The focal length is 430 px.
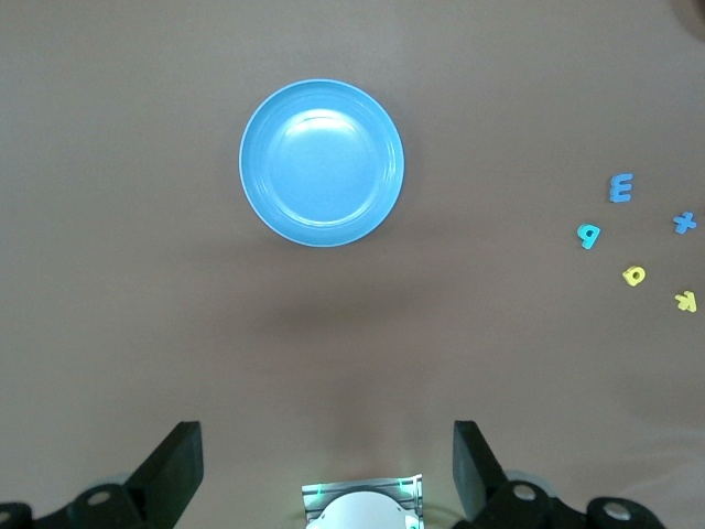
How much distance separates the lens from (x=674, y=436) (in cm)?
68.8

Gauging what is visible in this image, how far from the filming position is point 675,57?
518 millimetres

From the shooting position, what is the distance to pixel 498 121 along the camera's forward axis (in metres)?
0.530

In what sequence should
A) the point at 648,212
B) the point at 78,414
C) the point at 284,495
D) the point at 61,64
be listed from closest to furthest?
the point at 61,64 < the point at 648,212 < the point at 78,414 < the point at 284,495

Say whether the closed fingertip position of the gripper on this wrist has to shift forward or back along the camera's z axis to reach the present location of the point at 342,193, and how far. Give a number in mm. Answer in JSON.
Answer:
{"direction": "forward", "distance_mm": 375}

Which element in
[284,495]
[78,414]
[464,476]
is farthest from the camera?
[284,495]

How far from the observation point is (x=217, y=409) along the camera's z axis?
2.055 feet

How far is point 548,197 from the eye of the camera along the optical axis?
56.1cm

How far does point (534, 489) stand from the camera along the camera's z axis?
10.3 cm

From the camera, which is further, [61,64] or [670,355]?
[670,355]

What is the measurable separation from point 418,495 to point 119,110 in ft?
2.307

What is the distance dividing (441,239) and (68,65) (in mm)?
491

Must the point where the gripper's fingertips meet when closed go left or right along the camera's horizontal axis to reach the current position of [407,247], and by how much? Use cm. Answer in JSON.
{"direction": "right", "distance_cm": 7.8}

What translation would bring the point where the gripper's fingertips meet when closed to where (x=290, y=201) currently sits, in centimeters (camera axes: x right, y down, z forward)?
(-7.2, -14.8, 37.4)

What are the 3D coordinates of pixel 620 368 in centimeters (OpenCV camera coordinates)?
(40.3, 15.1, 64.4)

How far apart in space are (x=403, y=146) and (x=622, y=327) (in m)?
0.421

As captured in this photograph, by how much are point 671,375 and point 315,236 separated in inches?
23.07

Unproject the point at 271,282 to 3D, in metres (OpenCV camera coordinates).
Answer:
(-0.113, 0.018, 0.574)

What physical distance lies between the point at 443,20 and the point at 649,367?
1.905 ft

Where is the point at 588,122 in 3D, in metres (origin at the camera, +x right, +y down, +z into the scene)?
(0.295, -0.185, 0.536)

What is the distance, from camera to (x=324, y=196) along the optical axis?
0.540 m

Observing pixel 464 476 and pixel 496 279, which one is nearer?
pixel 464 476

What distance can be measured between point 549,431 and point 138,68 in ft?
2.504

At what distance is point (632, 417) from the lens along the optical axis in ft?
2.204

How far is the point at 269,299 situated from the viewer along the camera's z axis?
58.1cm

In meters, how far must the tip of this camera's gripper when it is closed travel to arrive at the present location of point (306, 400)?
0.488
